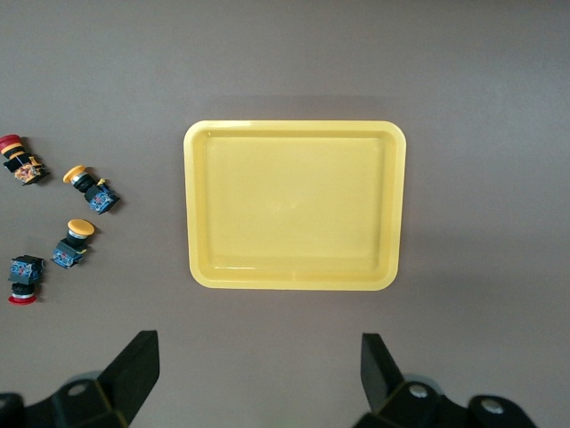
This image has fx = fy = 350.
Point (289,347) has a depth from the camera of 60.9 centimeters.
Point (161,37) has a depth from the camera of 51.8 centimeters.
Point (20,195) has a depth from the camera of 57.2 centimeters.
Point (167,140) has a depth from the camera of 54.7 centimeters.
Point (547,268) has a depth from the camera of 56.6 centimeters.
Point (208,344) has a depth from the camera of 61.4 centimeters.
